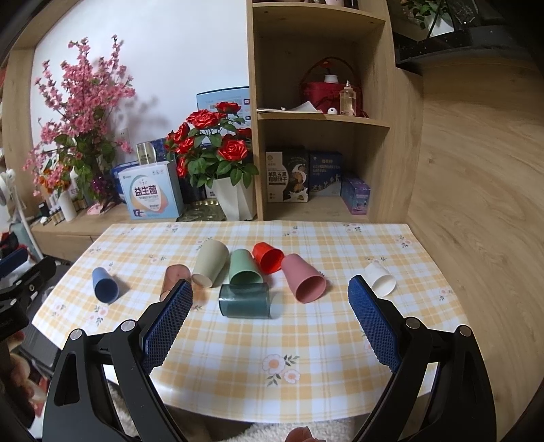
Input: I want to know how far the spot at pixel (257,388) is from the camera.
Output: Looks like 0.268 m.
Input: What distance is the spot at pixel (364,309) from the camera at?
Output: Its depth is about 0.089 m.
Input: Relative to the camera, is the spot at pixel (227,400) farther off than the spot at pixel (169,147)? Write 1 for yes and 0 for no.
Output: 0
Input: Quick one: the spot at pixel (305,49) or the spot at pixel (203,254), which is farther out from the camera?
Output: The more distant is the spot at pixel (305,49).
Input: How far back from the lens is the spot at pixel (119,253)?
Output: Roughly 0.586 m from the viewpoint.
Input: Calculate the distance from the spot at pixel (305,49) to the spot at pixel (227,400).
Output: About 1.136 m apart.
